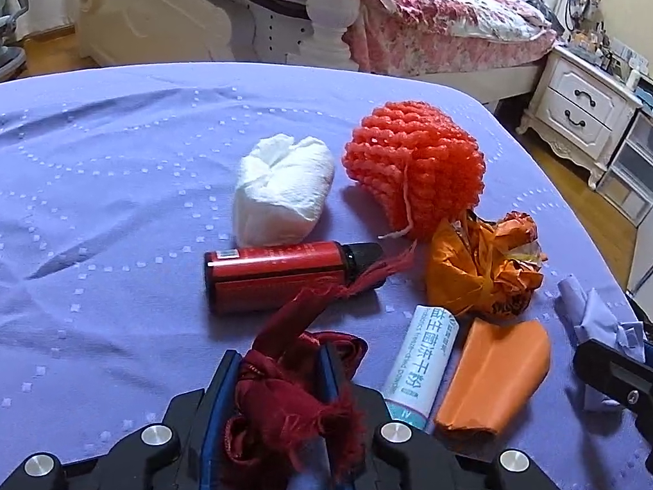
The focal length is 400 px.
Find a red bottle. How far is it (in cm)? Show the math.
Pixel: (281, 272)
Endpoints: (204, 285), (367, 269)
Apparent span = √((367 - 204)² + (285 - 269)²) = 164 px
Physical span ≈ 6.1 cm
Depth = focal length × physical span / apparent span = 400 × 6.1 / 164 = 14.9 cm
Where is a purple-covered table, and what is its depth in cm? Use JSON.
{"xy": [18, 247], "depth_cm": 16.0}
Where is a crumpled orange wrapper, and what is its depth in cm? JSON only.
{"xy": [484, 269], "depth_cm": 14.4}
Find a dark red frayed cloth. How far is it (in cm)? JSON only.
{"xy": [293, 410], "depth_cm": 8.7}
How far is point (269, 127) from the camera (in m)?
0.247
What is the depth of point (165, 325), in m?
0.144
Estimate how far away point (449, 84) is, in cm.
102.6
